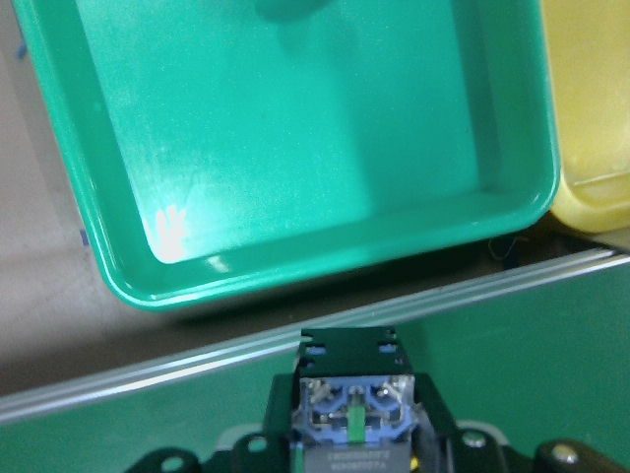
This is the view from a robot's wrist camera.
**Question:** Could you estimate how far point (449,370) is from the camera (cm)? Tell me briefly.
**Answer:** 21.9 centimetres from the camera.

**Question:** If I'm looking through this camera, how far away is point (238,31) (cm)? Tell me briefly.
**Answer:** 24.5 centimetres from the camera.

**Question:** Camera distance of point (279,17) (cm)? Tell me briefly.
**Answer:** 24.4 centimetres or so.

